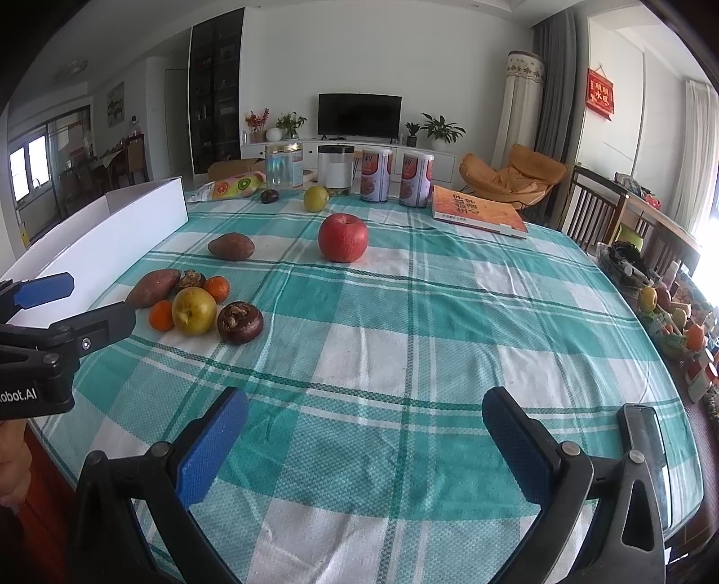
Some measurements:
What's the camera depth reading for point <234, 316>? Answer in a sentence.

It's about 23.5 centimetres away.

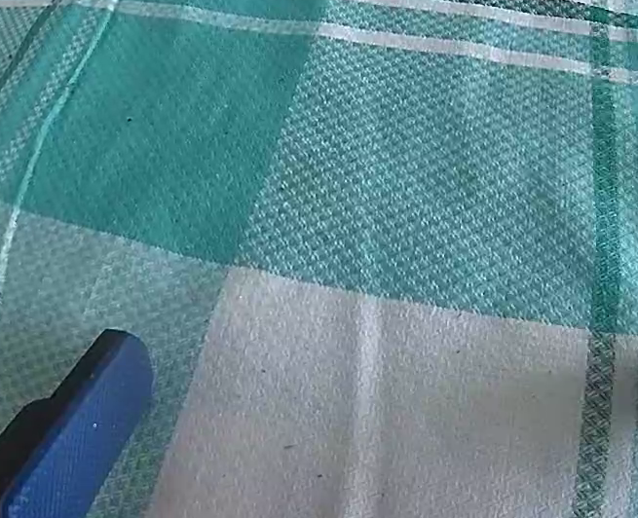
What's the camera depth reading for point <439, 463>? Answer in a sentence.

It's about 10.4 centimetres away.

